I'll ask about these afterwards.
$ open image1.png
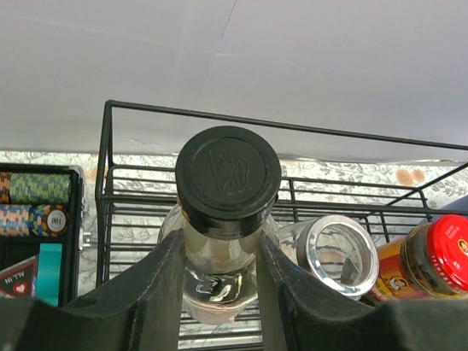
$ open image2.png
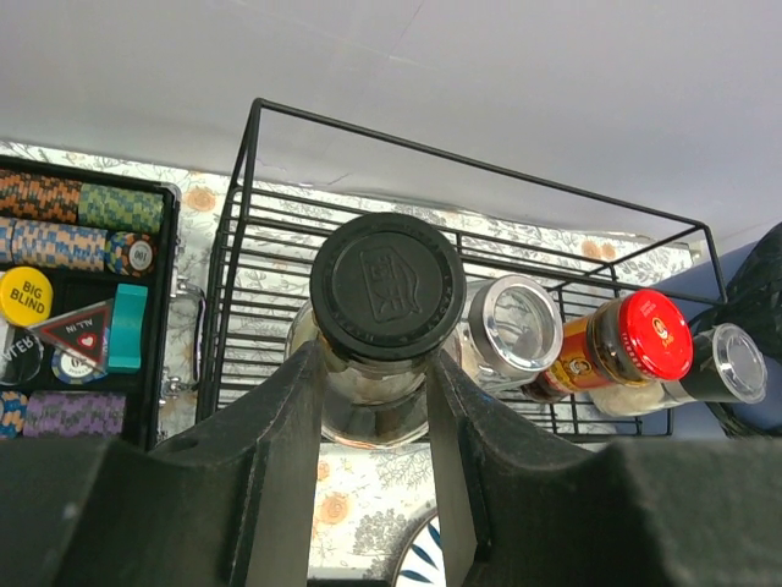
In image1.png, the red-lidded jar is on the right.
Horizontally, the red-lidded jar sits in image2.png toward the right.
